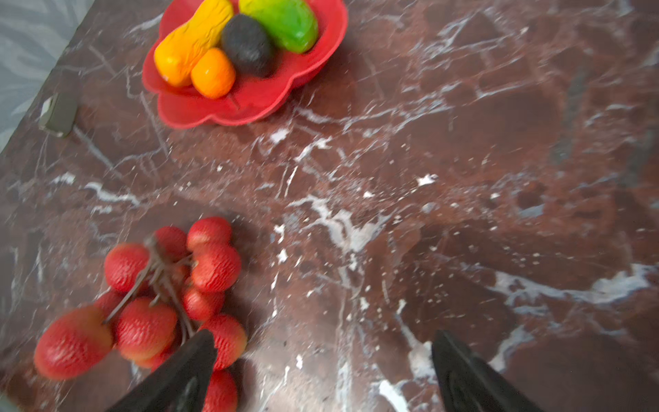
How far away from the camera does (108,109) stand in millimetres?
366

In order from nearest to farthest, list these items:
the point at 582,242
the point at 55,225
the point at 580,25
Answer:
the point at 582,242 → the point at 580,25 → the point at 55,225

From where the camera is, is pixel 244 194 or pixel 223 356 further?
pixel 244 194

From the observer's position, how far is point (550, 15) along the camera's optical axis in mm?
215

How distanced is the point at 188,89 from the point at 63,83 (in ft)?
1.156

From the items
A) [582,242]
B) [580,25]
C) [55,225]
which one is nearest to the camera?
[582,242]

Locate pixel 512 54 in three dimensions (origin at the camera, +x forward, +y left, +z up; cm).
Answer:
(21.4, -17.6, 13.1)

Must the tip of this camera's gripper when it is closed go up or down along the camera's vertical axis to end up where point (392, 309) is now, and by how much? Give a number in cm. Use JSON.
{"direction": "down", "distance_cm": 2.4}

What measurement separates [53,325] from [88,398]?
14.2cm

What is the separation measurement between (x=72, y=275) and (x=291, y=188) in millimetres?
294

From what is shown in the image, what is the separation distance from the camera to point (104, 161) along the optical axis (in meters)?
0.331

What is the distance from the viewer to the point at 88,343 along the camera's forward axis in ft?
0.491

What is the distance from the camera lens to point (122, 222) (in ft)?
0.940

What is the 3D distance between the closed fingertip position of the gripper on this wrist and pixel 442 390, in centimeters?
4.9

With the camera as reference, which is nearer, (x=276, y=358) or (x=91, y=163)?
(x=276, y=358)

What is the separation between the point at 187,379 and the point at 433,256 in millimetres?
172

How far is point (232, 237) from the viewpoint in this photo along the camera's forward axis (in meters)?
0.238

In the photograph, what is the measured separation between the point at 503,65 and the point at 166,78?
353mm

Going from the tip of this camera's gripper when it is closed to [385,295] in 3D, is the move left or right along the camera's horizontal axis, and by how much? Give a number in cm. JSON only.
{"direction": "right", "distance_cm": 5.2}

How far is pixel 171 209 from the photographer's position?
0.272 m

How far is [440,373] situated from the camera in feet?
0.288

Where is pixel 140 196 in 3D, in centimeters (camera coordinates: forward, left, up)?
(29.1, 22.6, 1.3)

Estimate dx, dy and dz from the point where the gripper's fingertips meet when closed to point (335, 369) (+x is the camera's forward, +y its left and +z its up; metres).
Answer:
(0.085, -0.013, -0.067)

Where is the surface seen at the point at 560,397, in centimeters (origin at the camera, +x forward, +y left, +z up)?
(14.3, -14.8, -11.0)

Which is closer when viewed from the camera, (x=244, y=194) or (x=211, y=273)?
(x=211, y=273)

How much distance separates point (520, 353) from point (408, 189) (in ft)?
0.426

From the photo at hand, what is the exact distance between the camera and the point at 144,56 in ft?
1.251
